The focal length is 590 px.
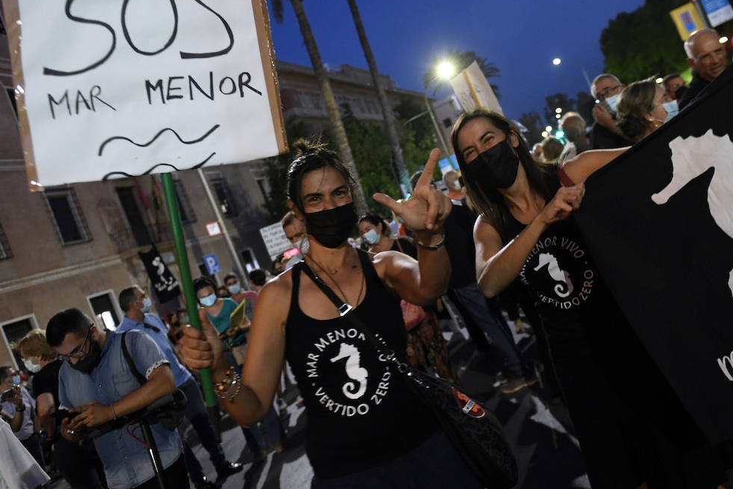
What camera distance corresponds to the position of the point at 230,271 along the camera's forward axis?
1159 inches

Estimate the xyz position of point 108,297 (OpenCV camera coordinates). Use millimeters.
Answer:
(-9825, 1999, 23655)

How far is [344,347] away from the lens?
7.46ft

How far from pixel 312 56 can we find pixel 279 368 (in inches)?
859

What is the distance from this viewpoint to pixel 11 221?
20.7m

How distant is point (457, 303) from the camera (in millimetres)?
6668

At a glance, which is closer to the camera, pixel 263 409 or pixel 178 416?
pixel 263 409

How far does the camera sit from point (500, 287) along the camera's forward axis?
2.27 m

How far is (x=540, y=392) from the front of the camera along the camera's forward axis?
18.6 ft

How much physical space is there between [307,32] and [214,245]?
12025 mm

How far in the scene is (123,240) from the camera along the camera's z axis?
24856mm

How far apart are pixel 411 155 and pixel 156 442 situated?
1489 inches

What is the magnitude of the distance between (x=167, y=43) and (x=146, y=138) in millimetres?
347

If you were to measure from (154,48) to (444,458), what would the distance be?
1830 mm

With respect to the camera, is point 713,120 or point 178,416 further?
point 178,416

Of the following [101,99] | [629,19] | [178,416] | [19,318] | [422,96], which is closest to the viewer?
[101,99]

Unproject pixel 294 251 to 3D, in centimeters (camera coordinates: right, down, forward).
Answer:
(-136, 13, 1155)

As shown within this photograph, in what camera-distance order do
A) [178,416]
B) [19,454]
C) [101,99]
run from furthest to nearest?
[19,454] > [178,416] > [101,99]

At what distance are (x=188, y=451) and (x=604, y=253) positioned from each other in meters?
5.61

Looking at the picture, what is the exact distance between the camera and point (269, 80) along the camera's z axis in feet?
7.06

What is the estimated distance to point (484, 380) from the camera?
6.59 m

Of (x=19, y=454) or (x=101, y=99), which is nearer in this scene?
(x=101, y=99)

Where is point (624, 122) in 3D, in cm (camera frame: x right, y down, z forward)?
(182, -86, 398)
